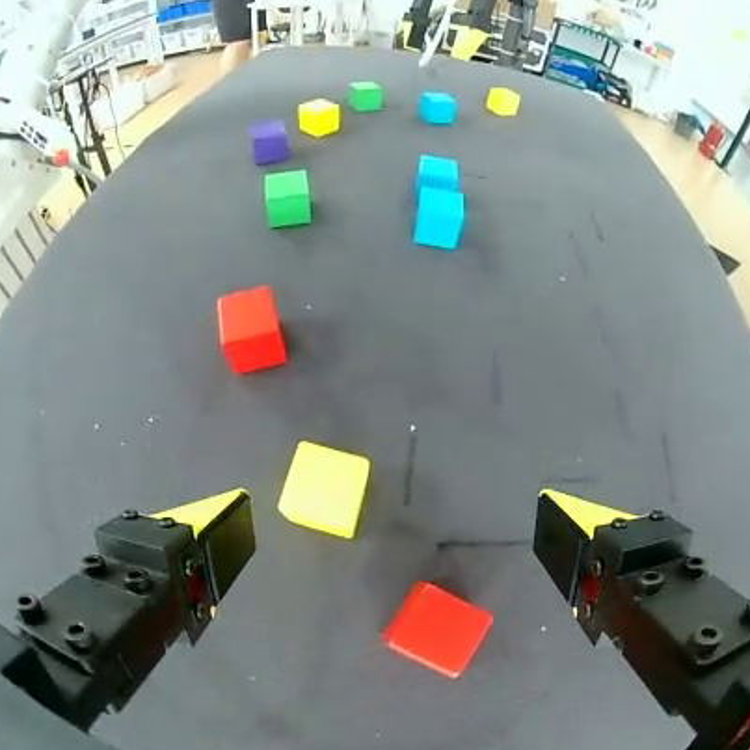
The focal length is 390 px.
If this image were projected onto a thin translucent screen, which side of the blue cube located at 440,205 would the purple cube located at 270,138 seem to be on, left or right, to someone standing beside the projector?
=> left
For someone standing across from the camera and looking straight back at it, is the green cube located at 287,190 to the right or left of the blue cube located at 440,205?
=> right
Suppose a cable pulls the purple cube located at 270,138 and the red cube located at 250,324 toward the lens at the same speed. Does the purple cube located at 270,138 arrive first?
=> no
Scrolling through this picture from its lower end, which of the yellow cube located at 324,492 or the red cube located at 250,324 do you come across first?
=> the yellow cube
Lowering the maximum range of a depth filter until one of the yellow cube located at 324,492 or the blue cube located at 440,205 is dropped, which goes first?
=> the blue cube
Considering only the yellow cube located at 324,492 and the green cube located at 287,190, is the green cube located at 287,190 in the foreground or the background?
=> the background
